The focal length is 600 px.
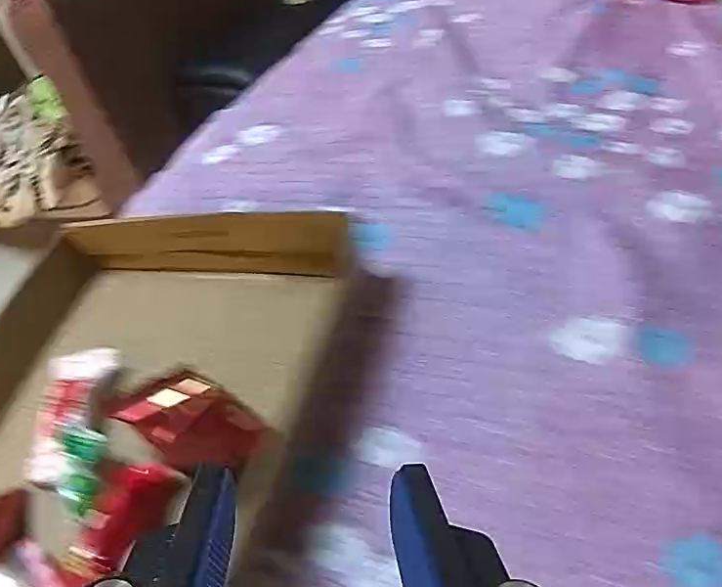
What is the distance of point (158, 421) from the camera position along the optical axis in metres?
0.232

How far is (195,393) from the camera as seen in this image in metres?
0.235

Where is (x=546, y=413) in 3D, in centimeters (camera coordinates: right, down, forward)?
(7.2, 4.5, 22.0)

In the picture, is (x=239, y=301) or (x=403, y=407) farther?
(x=239, y=301)

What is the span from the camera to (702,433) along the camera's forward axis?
0.630ft

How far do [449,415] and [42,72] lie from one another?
4.498 ft

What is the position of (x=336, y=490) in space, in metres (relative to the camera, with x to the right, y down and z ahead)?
(-0.009, 0.076, 0.224)

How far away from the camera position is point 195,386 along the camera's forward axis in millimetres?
240

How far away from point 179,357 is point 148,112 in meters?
1.232

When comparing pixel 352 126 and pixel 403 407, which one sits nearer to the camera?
pixel 403 407

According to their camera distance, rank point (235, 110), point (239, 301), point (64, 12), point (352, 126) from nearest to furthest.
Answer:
1. point (239, 301)
2. point (352, 126)
3. point (235, 110)
4. point (64, 12)

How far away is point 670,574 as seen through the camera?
0.163m

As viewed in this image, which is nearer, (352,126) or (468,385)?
(468,385)

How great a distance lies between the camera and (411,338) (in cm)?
26.7

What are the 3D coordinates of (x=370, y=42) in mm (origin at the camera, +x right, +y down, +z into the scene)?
(12, -224, 505)

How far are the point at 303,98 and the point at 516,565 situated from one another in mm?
381

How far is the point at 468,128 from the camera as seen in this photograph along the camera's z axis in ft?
1.185

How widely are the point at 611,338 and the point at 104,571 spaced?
21.9 centimetres

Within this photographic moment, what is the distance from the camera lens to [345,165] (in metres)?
0.372

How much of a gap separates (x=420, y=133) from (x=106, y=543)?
0.966ft

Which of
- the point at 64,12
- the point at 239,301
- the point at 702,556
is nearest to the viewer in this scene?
the point at 702,556

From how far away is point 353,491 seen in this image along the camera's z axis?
0.726 ft

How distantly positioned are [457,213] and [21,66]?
11.378ft
